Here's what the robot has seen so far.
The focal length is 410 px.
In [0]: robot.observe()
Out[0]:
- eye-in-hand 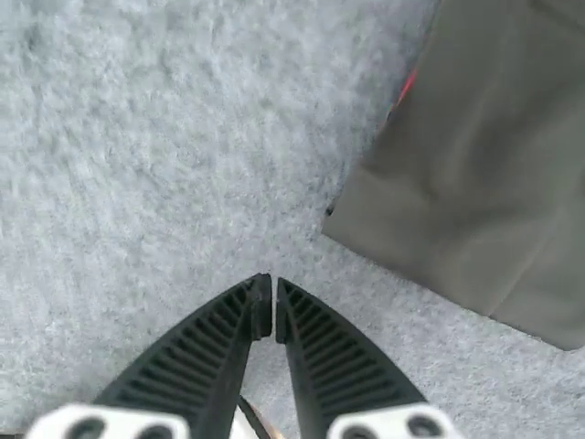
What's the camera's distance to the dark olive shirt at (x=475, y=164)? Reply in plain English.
8 in, roughly.
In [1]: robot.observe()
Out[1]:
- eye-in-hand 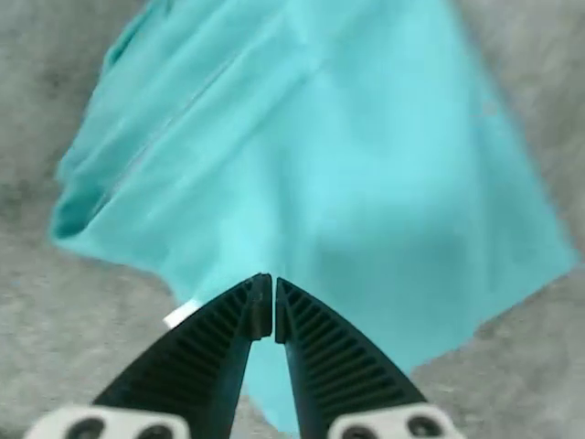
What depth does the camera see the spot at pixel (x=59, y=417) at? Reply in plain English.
The camera is 3 in from the spot at pixel (x=59, y=417).
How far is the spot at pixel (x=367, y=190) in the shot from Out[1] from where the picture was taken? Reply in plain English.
Looks like 6 in.
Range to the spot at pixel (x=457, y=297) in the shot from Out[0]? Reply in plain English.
I'd estimate 9 in.
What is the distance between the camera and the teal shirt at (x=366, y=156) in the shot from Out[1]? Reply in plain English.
6 in.
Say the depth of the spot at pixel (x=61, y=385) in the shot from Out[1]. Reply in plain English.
8 in from the camera.
